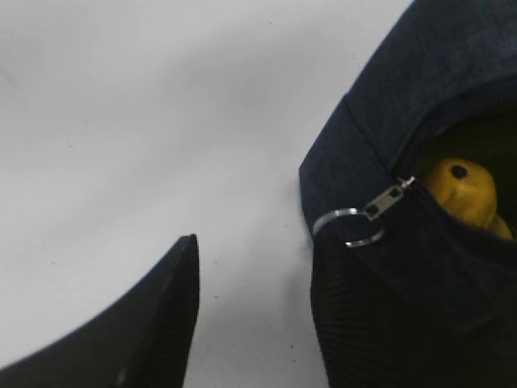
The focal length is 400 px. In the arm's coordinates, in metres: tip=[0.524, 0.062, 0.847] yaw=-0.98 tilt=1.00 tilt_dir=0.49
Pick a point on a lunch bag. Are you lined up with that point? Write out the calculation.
Lunch bag: pixel (452, 267)
Going straight down, the gripper lands at: (225, 329)
Offset right in the image ≈ 0.067 m
Offset up in the image ≈ 0.002 m
Image right, in the arm's axes = (cos(yaw), sin(yaw)) = (cos(-0.98), sin(-0.98)) = (0.557, -0.830)
Image up, in the arm's axes = (-sin(yaw), cos(yaw)) = (0.830, 0.557)
Move = offset right × image right + offset up × image up = 0.067 × (0.557, -0.830) + 0.002 × (0.830, 0.557) = (0.039, -0.054) m
Target = tip + move = (0.524, 0.062) + (0.039, -0.054) = (0.563, 0.008) m
Length of the move = √(0.039² + (-0.054)²) = 0.067 m
Lined up (within 0.02 m)? 0.067 ≥ 0.02, so no
